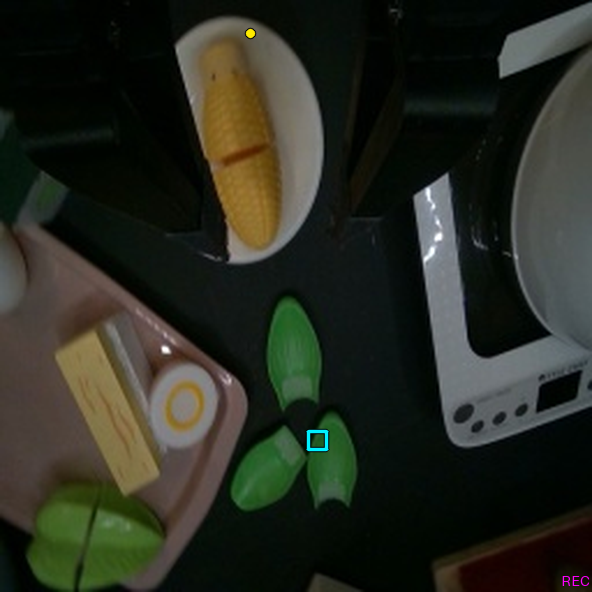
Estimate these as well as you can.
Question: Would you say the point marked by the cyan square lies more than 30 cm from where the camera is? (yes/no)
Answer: no

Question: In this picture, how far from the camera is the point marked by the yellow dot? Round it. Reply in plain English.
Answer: It's 20 cm away.

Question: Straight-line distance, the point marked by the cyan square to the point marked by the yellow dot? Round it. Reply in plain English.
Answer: roughly 20 cm

